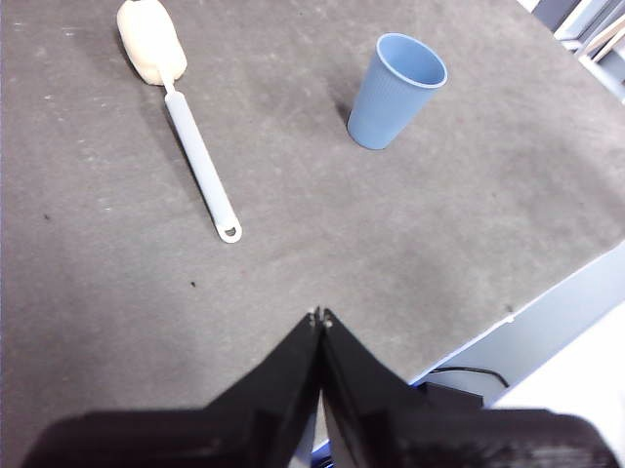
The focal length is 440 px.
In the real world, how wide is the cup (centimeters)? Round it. 7 cm.
